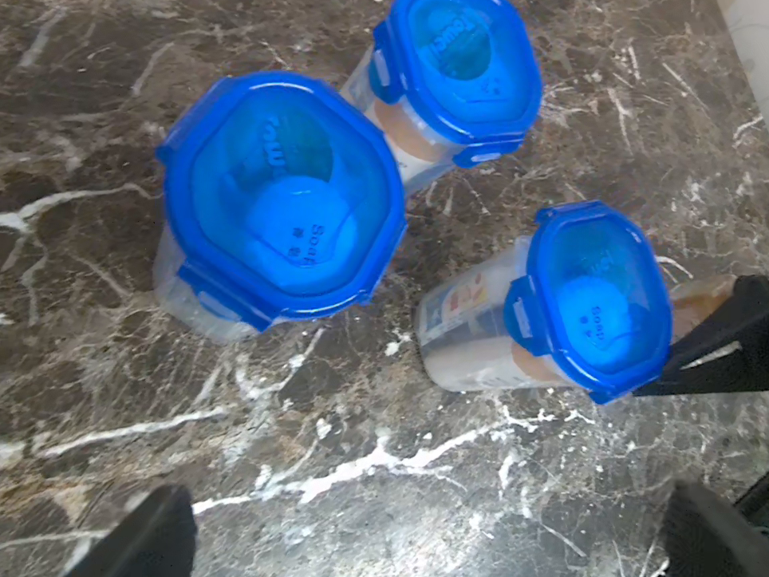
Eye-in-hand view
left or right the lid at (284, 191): Left.
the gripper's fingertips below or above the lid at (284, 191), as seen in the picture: Below.
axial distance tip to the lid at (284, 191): 10.7 cm.
